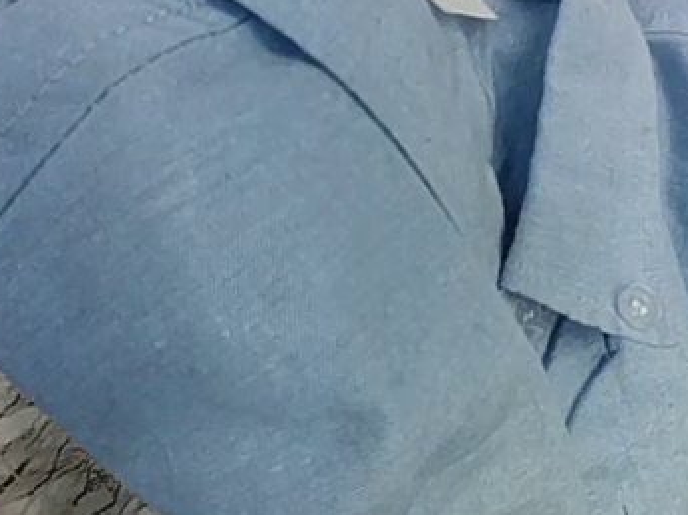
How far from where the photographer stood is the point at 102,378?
0.216 feet

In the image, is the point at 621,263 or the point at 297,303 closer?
the point at 297,303

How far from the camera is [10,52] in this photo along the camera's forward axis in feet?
0.215

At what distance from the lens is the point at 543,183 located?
0.144 metres

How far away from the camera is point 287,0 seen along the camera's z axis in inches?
3.28

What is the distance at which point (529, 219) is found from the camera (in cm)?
14.2

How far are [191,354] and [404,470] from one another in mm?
29

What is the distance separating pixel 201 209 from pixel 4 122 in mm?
24

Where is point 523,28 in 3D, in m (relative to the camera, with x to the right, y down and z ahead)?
(0.046, -0.059, 0.161)

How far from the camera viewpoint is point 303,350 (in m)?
0.072

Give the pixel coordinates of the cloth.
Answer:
[285, 233]

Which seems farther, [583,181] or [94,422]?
[583,181]

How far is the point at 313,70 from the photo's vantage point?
3.35 inches

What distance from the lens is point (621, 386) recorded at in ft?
0.525

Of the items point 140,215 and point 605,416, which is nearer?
point 140,215

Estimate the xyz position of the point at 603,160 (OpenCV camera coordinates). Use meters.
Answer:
(0.062, -0.023, 0.151)

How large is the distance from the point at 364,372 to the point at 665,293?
0.119m

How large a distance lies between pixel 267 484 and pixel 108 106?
43 mm
